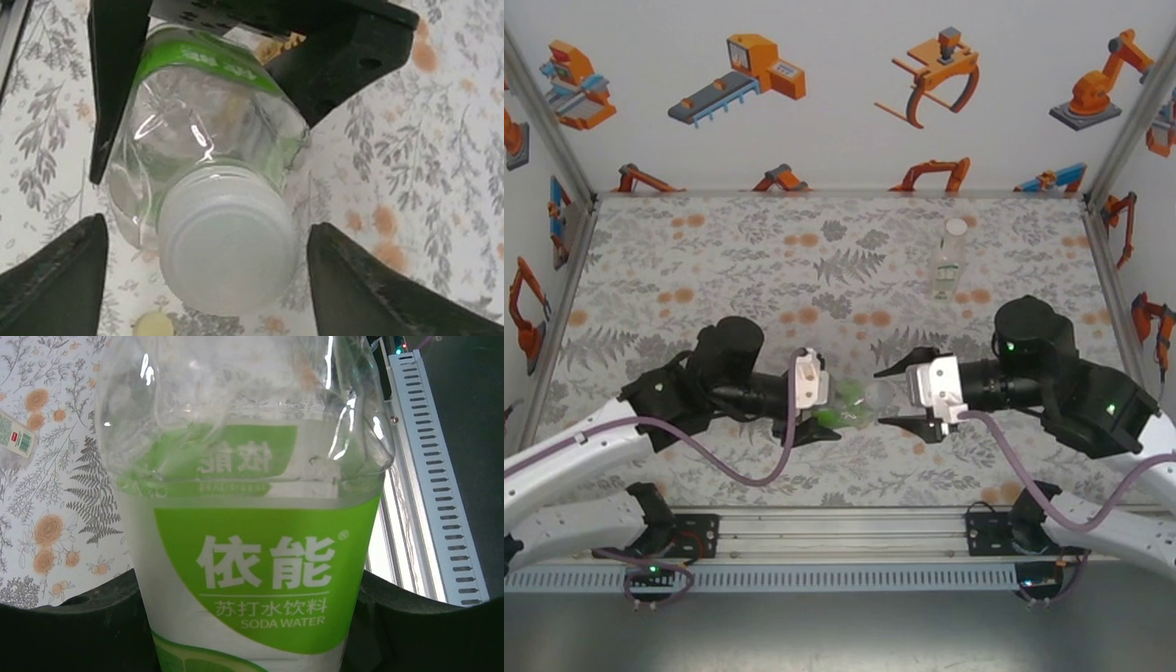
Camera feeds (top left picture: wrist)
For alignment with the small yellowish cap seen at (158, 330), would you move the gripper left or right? Left.
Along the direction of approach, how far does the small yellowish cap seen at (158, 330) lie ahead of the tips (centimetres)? ~10.8 cm.
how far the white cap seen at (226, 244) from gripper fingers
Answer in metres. ~0.016 m.
